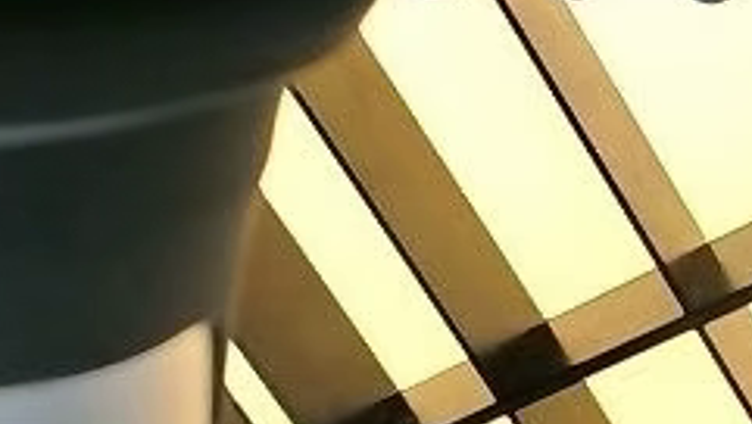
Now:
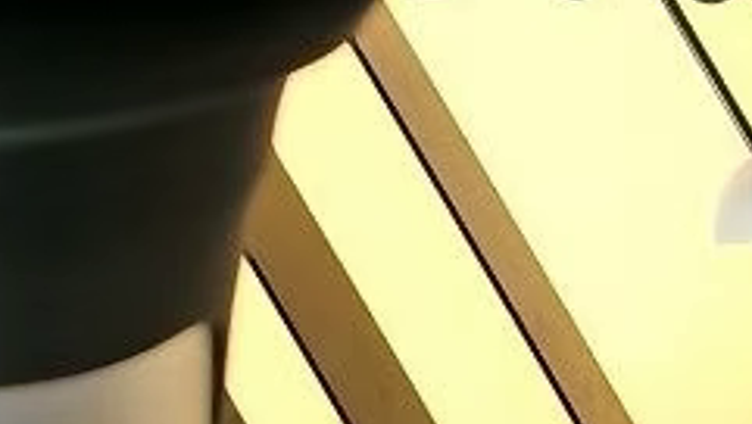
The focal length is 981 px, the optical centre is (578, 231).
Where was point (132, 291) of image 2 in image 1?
on the gripper
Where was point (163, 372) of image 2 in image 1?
on the gripper
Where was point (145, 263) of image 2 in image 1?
on the gripper
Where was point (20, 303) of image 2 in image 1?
on the gripper
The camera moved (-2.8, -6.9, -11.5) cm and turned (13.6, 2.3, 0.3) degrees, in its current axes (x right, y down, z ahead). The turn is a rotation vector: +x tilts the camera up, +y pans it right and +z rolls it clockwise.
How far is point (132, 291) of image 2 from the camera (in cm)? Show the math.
In image 1: it moves with the camera, so can't triangulate
Depth by eye ≈ 6.2 cm
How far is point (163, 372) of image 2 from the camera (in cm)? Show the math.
In image 1: it moves with the camera, so can't triangulate
Depth by eye ≈ 6.7 cm
